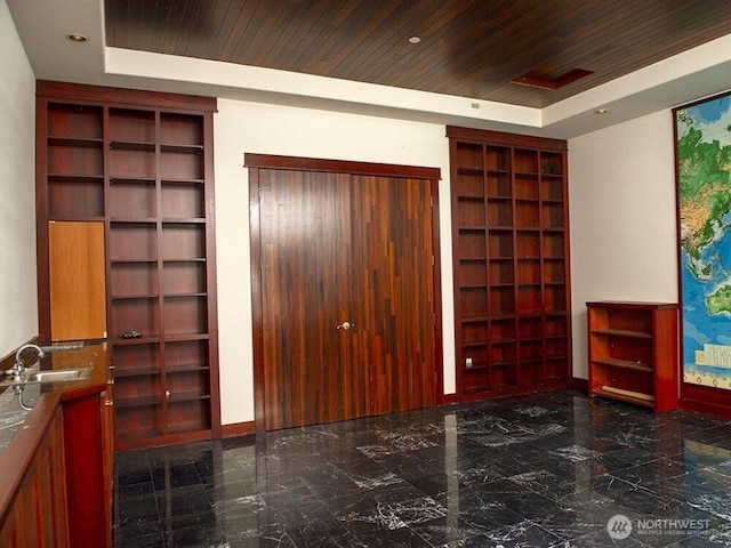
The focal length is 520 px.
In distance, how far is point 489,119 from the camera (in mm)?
5391

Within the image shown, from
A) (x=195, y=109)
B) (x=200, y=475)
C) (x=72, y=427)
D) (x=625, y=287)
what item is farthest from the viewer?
(x=625, y=287)

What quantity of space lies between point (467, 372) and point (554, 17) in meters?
3.70

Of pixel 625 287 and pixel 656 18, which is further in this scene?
pixel 625 287

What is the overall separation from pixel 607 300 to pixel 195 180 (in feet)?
14.8

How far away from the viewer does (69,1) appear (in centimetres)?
281

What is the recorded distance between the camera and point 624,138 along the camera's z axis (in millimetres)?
5605

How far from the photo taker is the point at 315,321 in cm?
491

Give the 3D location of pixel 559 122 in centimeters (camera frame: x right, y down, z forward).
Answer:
(208, -163, 558)

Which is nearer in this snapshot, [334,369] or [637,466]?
[637,466]

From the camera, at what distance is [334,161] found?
16.4ft

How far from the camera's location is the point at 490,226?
5871 millimetres

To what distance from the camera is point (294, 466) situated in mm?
3832

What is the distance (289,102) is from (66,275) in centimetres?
237

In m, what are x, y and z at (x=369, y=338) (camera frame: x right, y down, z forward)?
(0.04, 0.64, 5.14)

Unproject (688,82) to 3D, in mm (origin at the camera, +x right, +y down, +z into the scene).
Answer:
(2759, -1636, 4434)

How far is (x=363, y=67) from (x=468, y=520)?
3529 millimetres

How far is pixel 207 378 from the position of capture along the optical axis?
15.1 ft

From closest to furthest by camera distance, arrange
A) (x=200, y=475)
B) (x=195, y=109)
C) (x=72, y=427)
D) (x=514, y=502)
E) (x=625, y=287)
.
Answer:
(x=72, y=427)
(x=514, y=502)
(x=200, y=475)
(x=195, y=109)
(x=625, y=287)

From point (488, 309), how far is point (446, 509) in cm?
309

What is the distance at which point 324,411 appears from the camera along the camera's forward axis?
4949 mm

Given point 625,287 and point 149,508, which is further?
point 625,287

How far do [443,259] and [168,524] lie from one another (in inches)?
143
